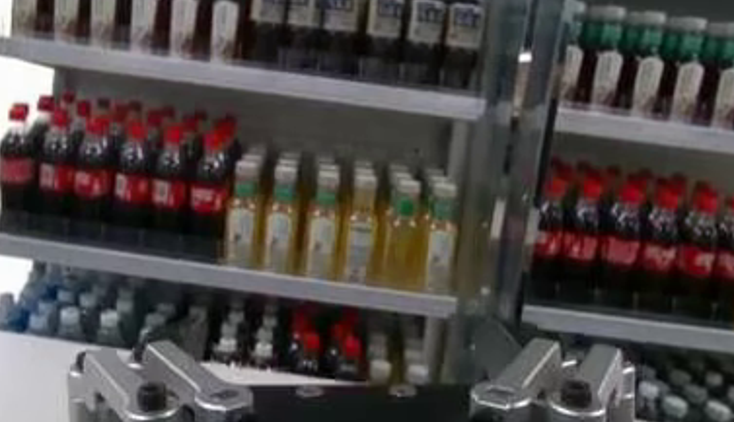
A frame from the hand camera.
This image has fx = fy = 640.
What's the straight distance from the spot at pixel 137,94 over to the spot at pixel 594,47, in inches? Roughly 38.8in.
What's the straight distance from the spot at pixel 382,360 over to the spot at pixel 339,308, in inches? Roughly 6.3in.
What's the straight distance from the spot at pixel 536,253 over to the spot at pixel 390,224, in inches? Roughly 10.7in.
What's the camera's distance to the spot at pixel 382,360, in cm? The depth is 125.2cm.
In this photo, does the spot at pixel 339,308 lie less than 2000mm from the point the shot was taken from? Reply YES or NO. YES.
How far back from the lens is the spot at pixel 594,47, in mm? Roughly 1199mm from the viewpoint.
